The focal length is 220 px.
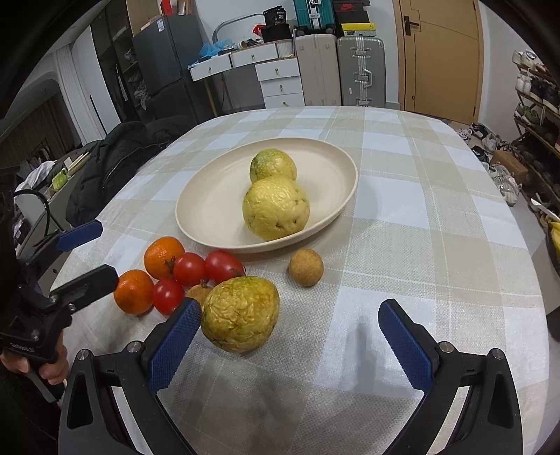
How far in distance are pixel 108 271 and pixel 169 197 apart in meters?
0.214

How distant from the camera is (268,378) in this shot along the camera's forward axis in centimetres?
12.1

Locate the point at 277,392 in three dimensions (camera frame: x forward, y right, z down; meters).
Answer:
(0.114, -0.008, 0.098)

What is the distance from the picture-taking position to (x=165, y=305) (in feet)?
0.463

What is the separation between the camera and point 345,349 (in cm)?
12.7

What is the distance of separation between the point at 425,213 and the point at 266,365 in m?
0.205

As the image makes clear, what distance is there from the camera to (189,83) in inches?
61.09

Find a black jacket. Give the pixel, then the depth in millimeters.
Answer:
[116, 164], 567 millimeters

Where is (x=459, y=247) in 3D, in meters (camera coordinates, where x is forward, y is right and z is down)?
(0.159, 0.162, 0.006)

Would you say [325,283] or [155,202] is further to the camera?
[155,202]

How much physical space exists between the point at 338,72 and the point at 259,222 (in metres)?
1.496

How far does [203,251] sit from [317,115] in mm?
396

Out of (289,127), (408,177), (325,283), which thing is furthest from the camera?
(289,127)

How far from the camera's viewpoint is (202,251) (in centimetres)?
20.8

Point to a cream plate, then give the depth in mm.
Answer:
(209, 209), 235 mm

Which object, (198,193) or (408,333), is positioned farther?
(198,193)

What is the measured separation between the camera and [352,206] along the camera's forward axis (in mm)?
213

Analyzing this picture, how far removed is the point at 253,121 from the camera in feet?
1.519

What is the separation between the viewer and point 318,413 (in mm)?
102
